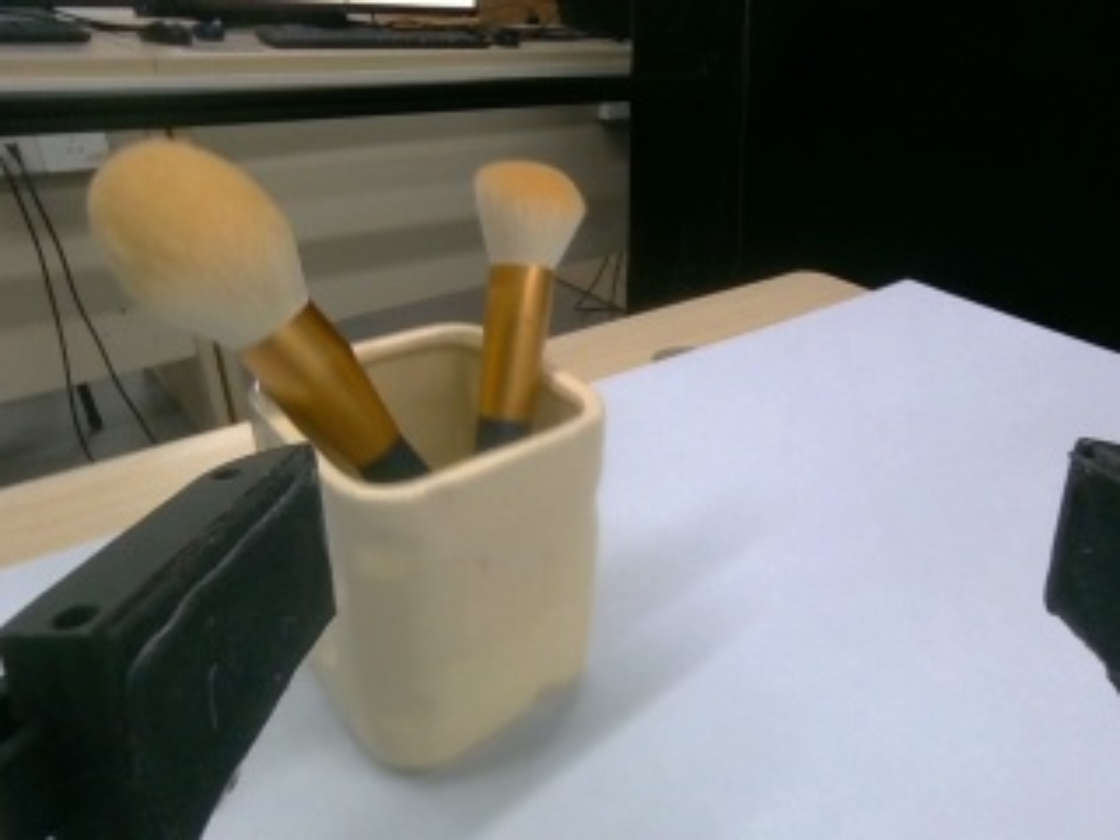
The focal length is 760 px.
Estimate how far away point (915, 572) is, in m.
0.328
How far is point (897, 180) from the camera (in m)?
1.193
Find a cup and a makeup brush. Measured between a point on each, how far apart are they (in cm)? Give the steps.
Cup: at (463, 544), depth ~ 19.1 cm
Makeup brush: at (190, 225), depth ~ 17.6 cm
Difference across the image ~ 9.8 cm
Depth difference = 19.1 - 17.6 = 1.5 cm
Total distance = sqrt(difference across the image**2 + depth difference**2) = sqrt(9.8**2 + 1.5**2) = 9.9 cm
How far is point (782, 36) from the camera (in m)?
1.307
